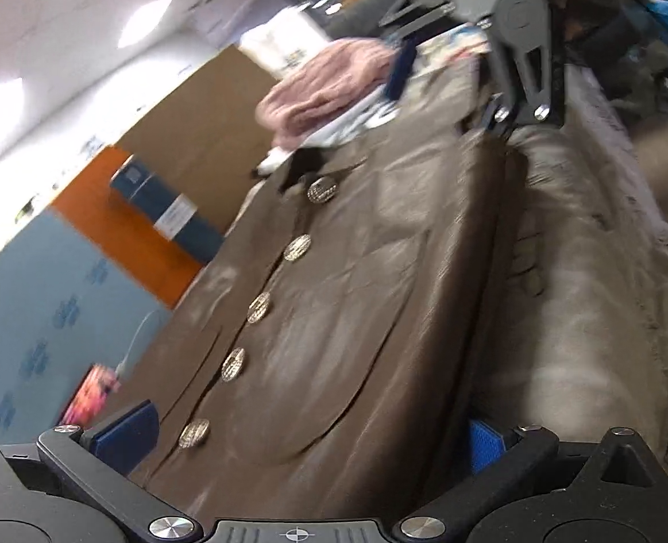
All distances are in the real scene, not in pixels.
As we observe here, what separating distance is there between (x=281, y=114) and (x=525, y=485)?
0.58 m

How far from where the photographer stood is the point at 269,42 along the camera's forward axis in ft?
3.19

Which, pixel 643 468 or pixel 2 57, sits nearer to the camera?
pixel 643 468

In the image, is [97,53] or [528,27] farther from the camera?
[97,53]

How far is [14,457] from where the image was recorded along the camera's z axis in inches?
2.71

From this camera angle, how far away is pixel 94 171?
648mm

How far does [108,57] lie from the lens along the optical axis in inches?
157.23

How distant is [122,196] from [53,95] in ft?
13.62

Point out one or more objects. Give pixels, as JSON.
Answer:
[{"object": "brown leather vest", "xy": [355, 316]}]

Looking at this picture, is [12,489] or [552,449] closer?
[12,489]

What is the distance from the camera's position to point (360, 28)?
1893mm

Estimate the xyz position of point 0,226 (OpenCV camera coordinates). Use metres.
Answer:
(-3.189, -0.499, 3.203)

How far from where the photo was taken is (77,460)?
2.81 inches

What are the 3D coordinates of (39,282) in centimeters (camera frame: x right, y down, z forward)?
(-39.9, 1.0, 48.5)

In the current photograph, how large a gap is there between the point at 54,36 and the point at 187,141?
3212 mm

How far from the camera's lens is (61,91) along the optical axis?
3.60 meters

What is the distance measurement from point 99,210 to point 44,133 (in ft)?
14.24

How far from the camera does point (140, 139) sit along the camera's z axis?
2.339 ft
